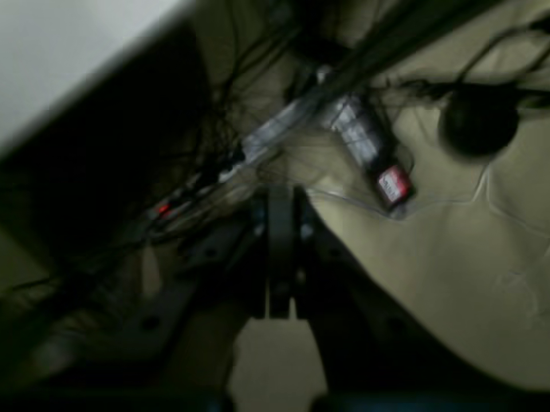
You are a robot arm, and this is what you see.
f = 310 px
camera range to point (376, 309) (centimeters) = 6.5
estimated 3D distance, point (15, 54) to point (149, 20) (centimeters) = 6.6
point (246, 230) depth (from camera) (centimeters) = 9.1
